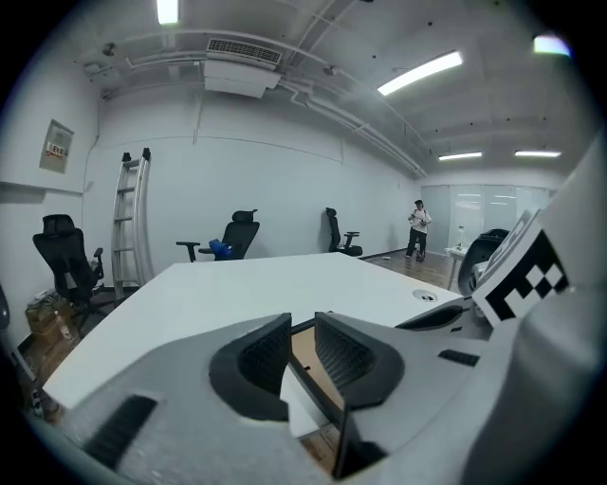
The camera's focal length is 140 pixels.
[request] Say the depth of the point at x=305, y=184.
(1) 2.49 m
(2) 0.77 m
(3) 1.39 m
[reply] (1)
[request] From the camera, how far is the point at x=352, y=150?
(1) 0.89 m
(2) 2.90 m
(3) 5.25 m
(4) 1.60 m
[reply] (2)
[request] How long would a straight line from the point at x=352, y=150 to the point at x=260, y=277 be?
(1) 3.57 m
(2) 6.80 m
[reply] (1)
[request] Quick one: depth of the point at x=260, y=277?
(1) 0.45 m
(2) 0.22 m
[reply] (1)
